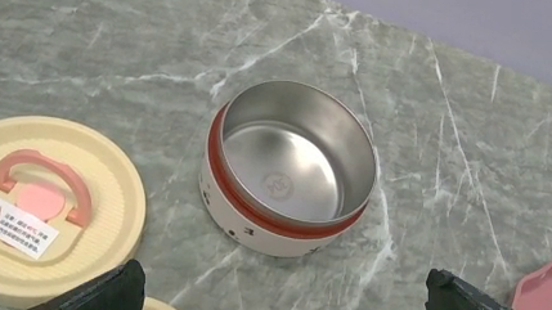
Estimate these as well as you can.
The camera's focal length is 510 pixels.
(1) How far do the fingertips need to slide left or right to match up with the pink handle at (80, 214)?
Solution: 12.3 centimetres to the left or so.
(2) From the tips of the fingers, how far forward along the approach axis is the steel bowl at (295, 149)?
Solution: That'd be 20.0 centimetres.
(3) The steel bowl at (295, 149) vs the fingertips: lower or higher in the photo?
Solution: The steel bowl at (295, 149) is higher in the photo.
